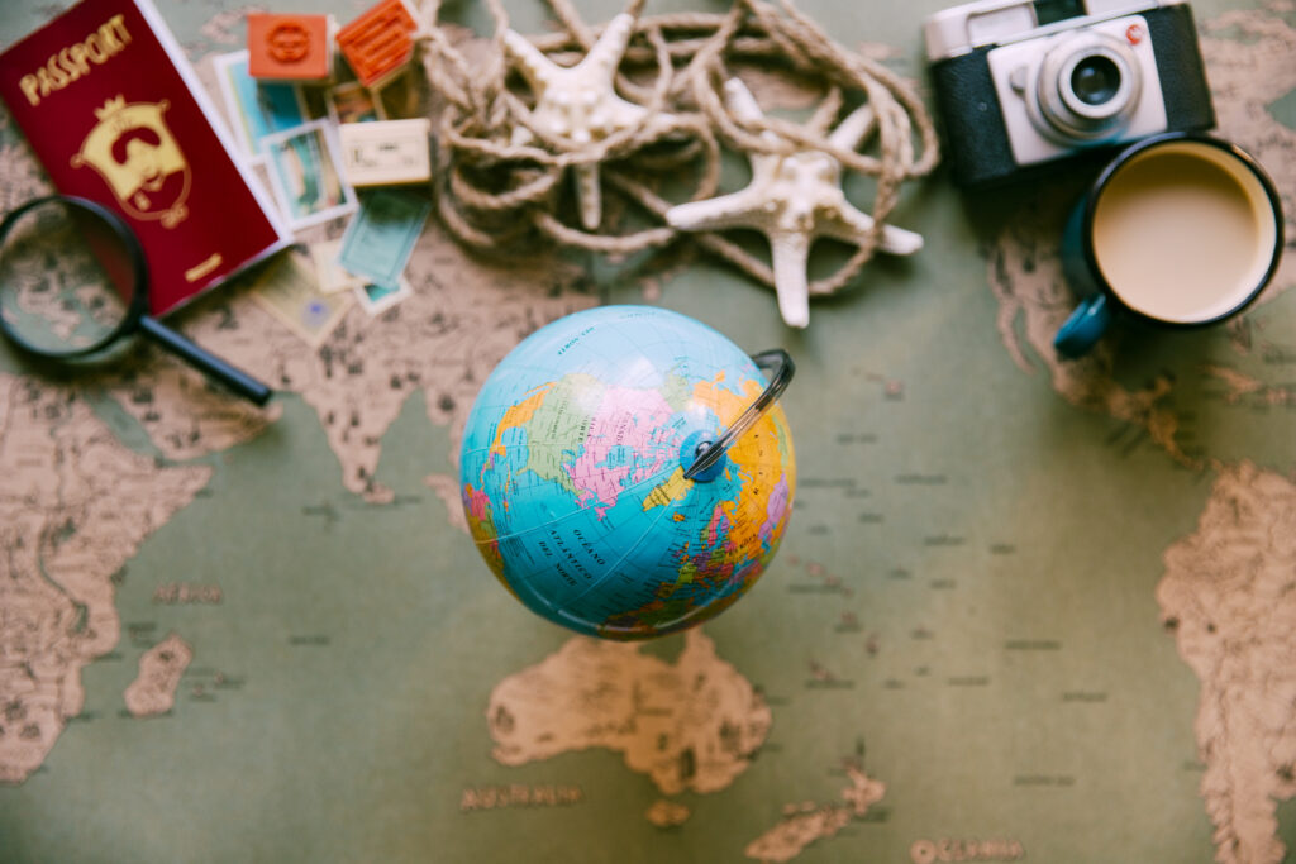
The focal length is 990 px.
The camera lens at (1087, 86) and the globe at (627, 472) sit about 11.1 inches from each other.
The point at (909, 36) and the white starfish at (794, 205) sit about 4.1 inches from each other.
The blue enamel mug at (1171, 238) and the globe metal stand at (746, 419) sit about 9.6 inches from each other.
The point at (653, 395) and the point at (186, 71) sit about 11.4 inches from each other.
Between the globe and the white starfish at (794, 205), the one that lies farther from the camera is the white starfish.
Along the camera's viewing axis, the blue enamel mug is 16.9 inches out.
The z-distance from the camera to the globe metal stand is 12.2 inches.
